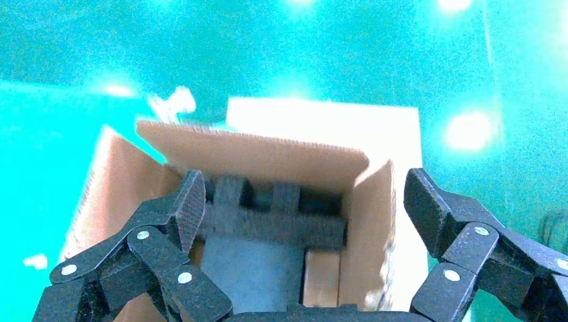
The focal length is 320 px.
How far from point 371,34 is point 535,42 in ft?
0.815

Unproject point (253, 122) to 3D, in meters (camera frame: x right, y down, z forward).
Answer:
(-0.044, -0.055, 0.460)

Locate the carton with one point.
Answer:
(251, 152)

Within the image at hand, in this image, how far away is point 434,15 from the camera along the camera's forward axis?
491 millimetres

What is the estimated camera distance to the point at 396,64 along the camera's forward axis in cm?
47.5

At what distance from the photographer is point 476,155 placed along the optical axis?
444 millimetres

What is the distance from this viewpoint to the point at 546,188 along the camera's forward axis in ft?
1.419

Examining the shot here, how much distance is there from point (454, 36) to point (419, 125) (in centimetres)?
15.7

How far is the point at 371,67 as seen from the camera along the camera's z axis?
47.5 cm

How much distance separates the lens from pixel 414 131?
0.452 metres

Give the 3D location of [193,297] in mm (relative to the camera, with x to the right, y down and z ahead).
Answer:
(-22, 33, 76)

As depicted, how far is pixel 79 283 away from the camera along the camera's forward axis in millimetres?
82

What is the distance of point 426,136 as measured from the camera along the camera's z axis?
0.451 meters

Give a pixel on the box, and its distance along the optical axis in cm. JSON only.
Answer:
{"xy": [322, 277], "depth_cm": 40.5}

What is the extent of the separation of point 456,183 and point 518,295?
1.247ft

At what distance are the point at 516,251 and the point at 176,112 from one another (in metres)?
0.449
